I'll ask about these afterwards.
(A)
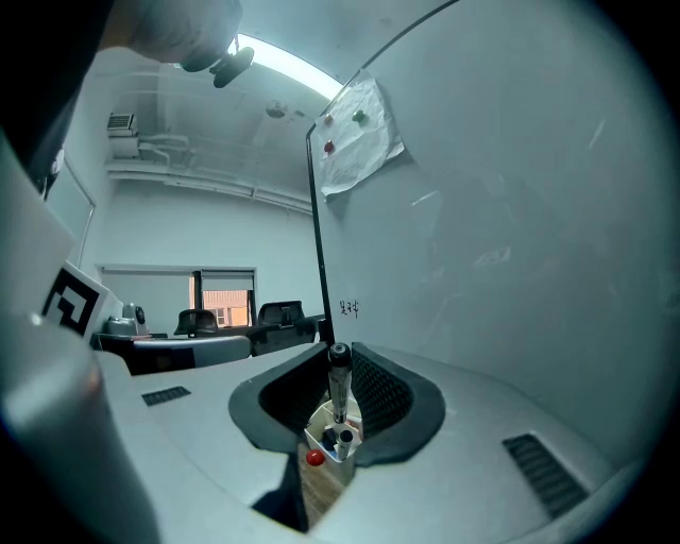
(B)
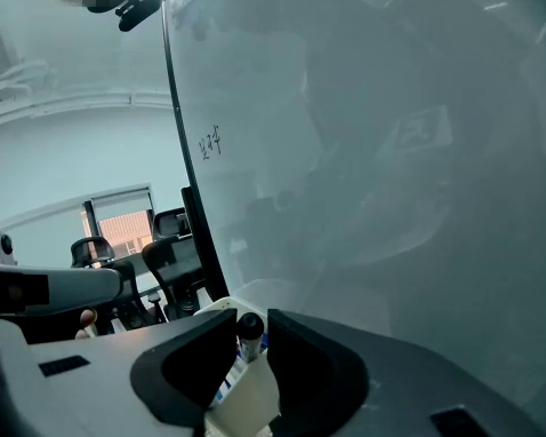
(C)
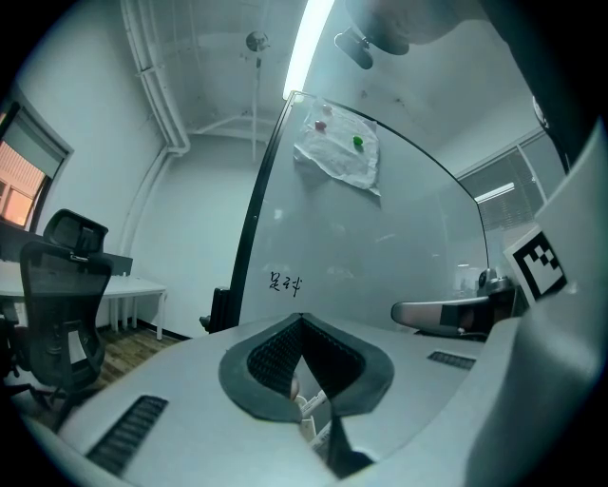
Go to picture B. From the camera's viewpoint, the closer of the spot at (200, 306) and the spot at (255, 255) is the spot at (255, 255).
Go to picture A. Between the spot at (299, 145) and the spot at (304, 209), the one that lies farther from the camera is the spot at (304, 209).
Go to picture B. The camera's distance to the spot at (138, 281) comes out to four feet.
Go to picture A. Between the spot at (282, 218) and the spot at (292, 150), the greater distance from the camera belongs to the spot at (282, 218).
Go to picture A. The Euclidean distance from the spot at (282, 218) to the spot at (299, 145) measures four feet.
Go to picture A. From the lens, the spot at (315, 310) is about nine feet away.
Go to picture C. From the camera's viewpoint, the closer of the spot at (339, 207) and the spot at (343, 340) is the spot at (343, 340).
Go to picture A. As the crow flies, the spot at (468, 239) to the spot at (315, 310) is nine feet.
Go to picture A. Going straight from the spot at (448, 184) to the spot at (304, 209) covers nine feet.
